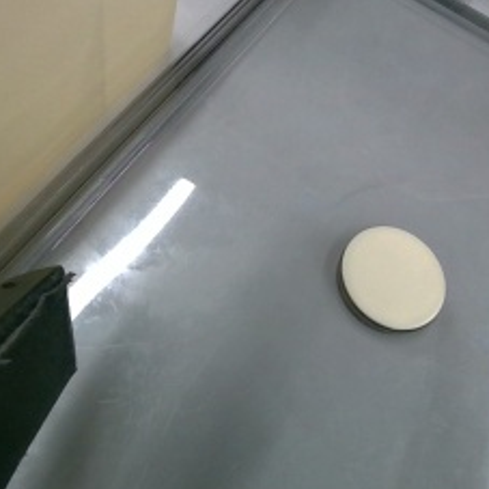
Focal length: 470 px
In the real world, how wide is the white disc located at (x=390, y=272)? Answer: Probably around 3.4 centimeters.
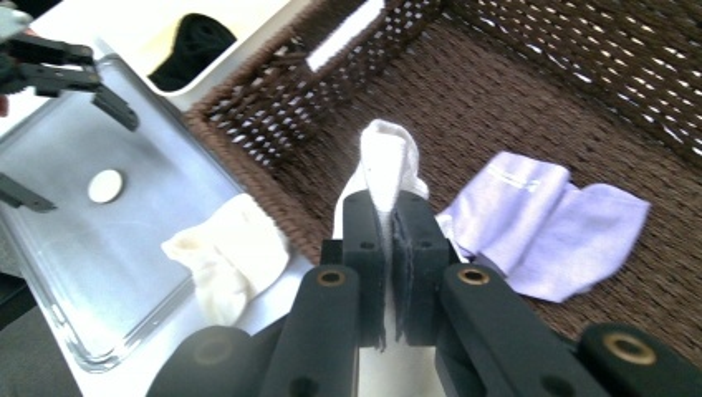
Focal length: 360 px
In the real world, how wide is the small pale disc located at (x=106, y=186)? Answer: Probably around 3.4 centimeters.
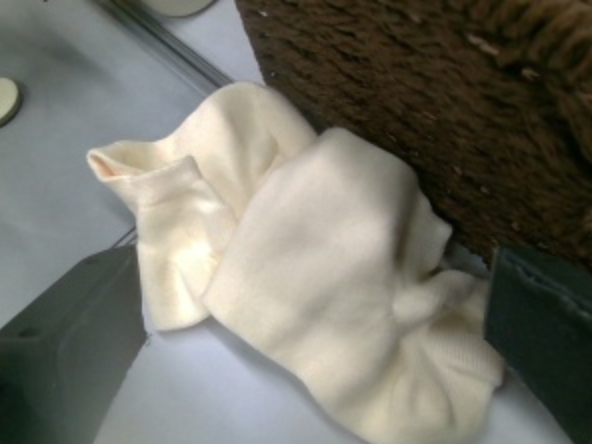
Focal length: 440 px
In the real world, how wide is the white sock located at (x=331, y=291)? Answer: Probably around 7.5 centimeters.
